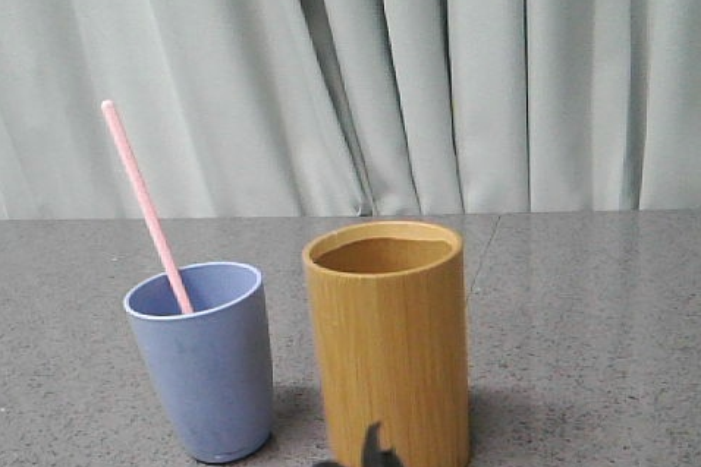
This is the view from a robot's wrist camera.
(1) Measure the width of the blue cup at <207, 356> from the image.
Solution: About 6.9cm.
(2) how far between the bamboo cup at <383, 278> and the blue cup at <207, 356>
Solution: About 11.6cm.
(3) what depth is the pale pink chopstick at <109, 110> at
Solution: About 43.3cm.
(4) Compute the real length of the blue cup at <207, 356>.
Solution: About 12.2cm.
